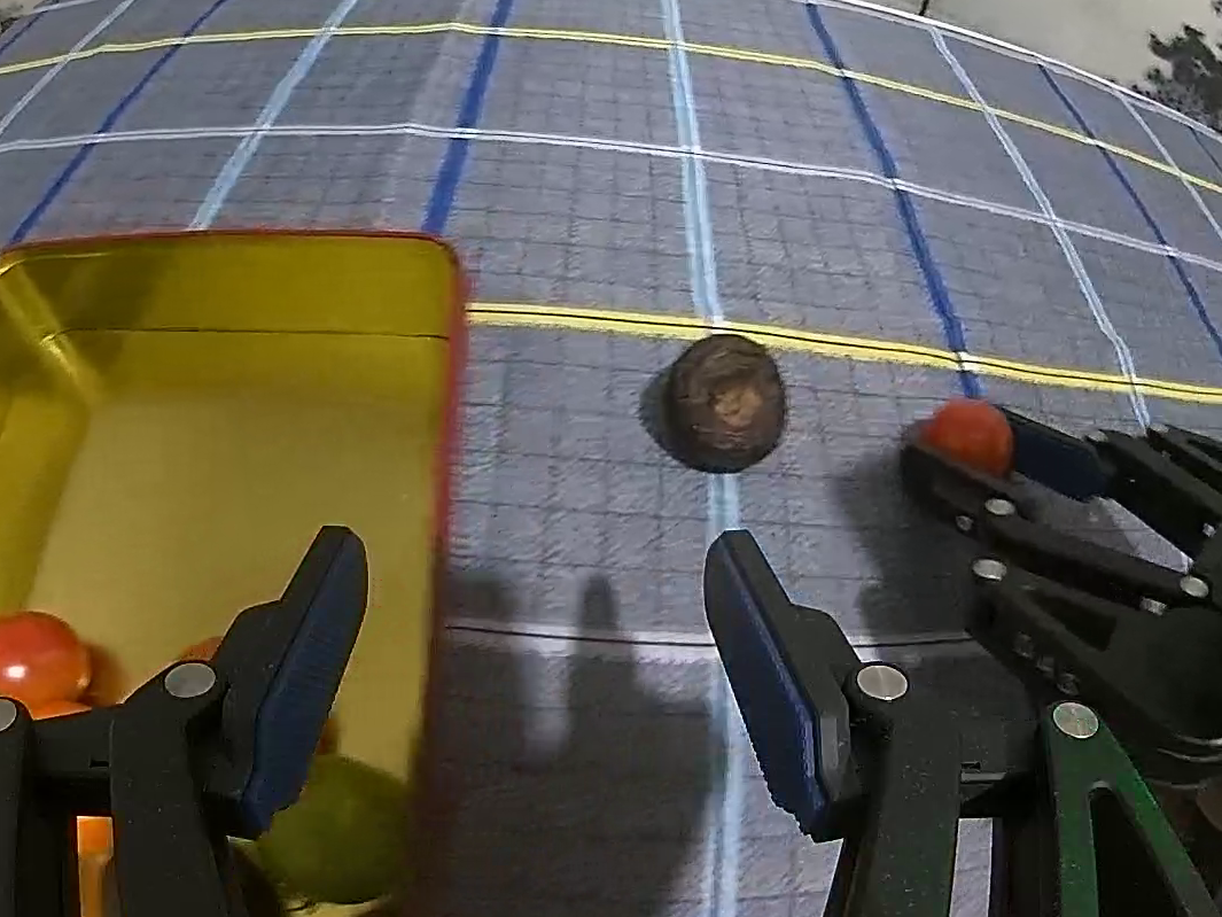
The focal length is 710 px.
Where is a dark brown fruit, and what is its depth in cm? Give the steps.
Pixel: (723, 390)
Endpoints: (724, 333), (724, 472)
Size in pixels = 472 - 333 = 139 px
Real size: about 4.1 cm
Depth = focal length * real size / size in pixels = 710 * 4.1 / 139 = 20.9 cm
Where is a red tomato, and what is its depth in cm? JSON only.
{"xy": [28, 654], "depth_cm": 13.7}
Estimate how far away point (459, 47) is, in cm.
36.6
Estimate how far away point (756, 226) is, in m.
0.278
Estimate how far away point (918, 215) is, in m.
0.288
